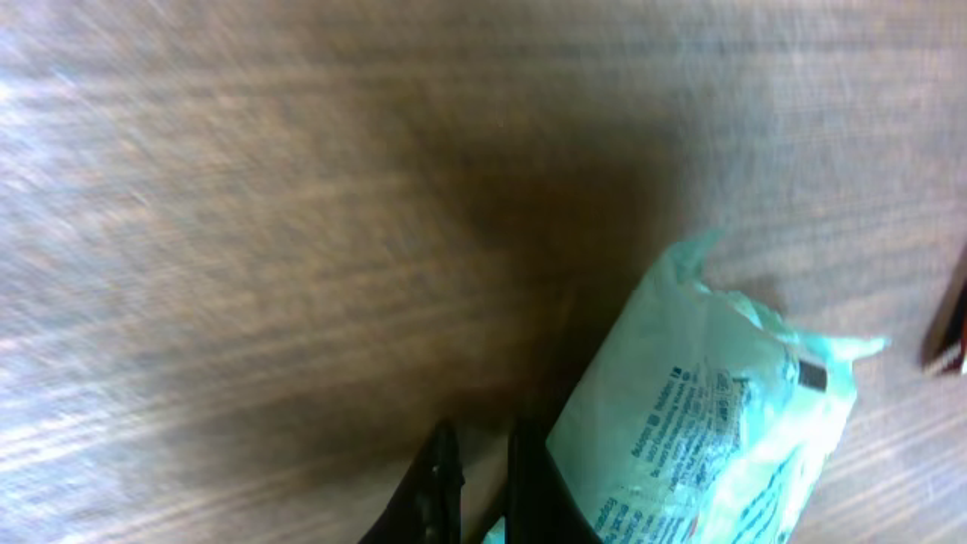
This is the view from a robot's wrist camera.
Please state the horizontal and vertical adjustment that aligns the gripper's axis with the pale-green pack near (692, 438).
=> right: 4 centimetres and up: 1 centimetre
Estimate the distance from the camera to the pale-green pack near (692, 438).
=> approximately 9 centimetres
